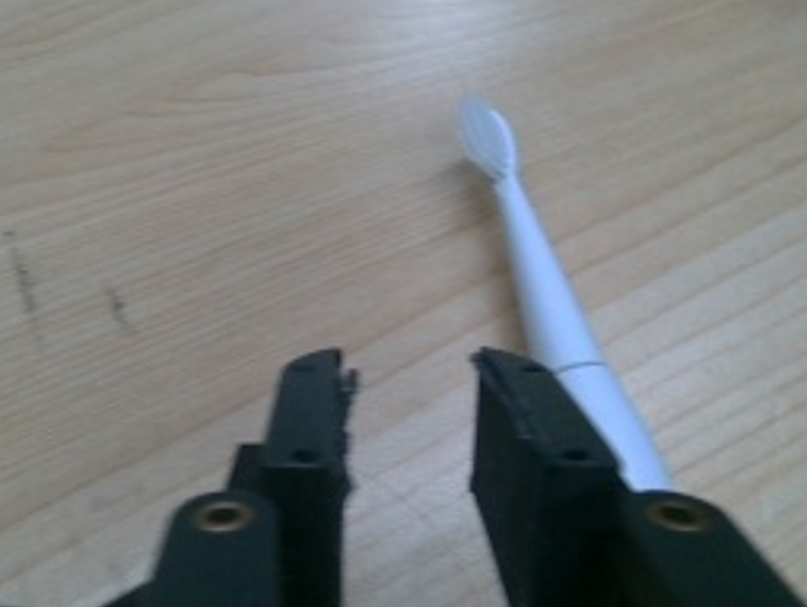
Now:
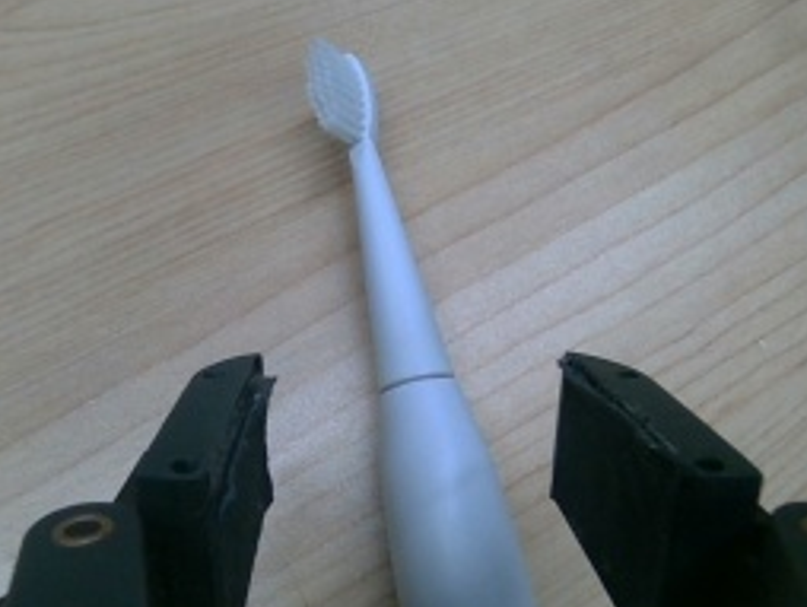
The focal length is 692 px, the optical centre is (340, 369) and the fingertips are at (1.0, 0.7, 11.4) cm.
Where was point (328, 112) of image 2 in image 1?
[480, 151]
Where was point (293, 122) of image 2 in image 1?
[436, 170]
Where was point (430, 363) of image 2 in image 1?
[587, 353]
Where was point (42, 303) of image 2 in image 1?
[217, 314]
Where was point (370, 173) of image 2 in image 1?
[516, 201]
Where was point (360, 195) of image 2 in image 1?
[509, 220]
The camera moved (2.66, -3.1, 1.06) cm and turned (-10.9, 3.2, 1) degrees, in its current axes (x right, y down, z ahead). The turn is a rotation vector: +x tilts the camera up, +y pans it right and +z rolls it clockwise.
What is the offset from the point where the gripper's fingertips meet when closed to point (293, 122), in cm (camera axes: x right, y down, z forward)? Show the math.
In image 1: (436, 170)
Lens distortion: small
Without the rotation = (436, 170) rotated by (10.9, -3.2, -1) degrees = (398, 18)
Shift in x = 398 - 293 = 105 px
Pixels from centre = 398 - 340 = 58 px
Depth = (focal length × move right - pixels from centre × move ahead) / shift = (692 × 2.66 - 58 × 1.06) / 105 = (1840.72 - 61.48) / 105 = 1779.24 / 105 = 16.9 cm
Right of the camera = (x - centre x) × depth / focal length = (293 - 340) × 16.9 / 692 = -1.1 cm
Down from the camera = (y - centre y) × depth / focal length = (122 - 369) × 16.9 / 692 = -6.0 cm
Offset = (right, down, depth) - fingertips = (-1.1, -6.0, 16.9) - (1.0, 0.7, 11.4) = (-2.1, -6.7, 5.5) cm
Between the fingers? no
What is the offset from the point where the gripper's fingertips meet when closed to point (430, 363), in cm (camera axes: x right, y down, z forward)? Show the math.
In image 1: (587, 353)
Lens distortion: small
Without the rotation = (587, 353) rotated by (10.9, -3.2, -1) degrees = (548, 217)
Shift in y = 217 - 363 = -146 px
Pixels from centre = 217 - 369 = -152 px
Depth = (focal length × move down - pixels from centre × move ahead) / shift = (692 × (-3.1) - (-152) × 1.06) / (-146) = (-2145.2 - (-161.12)) / (-146) = -1984.08 / (-146) = 13.6 cm
Right of the camera = (x - centre x) × depth / focal length = (430 - 340) × 13.6 / 692 = 1.8 cm
Down from the camera = (y - centre y) × depth / focal length = (363 - 369) × 13.6 / 692 = -0.1 cm
Offset = (right, down, depth) - fingertips = (1.8, -0.1, 13.6) - (1.0, 0.7, 11.4) = (0.8, -0.8, 2.2) cm
Between the fingers? no
